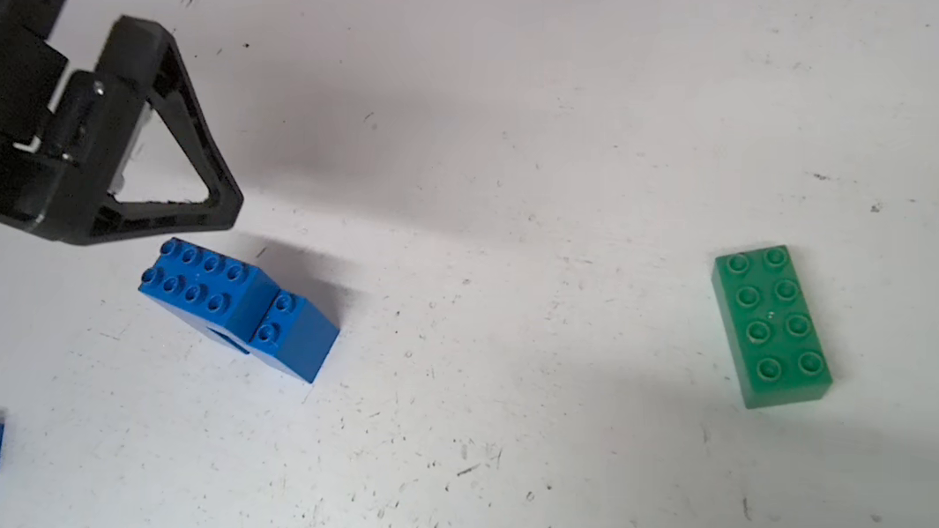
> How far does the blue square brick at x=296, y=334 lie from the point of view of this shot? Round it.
30 cm
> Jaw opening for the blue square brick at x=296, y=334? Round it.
4 cm
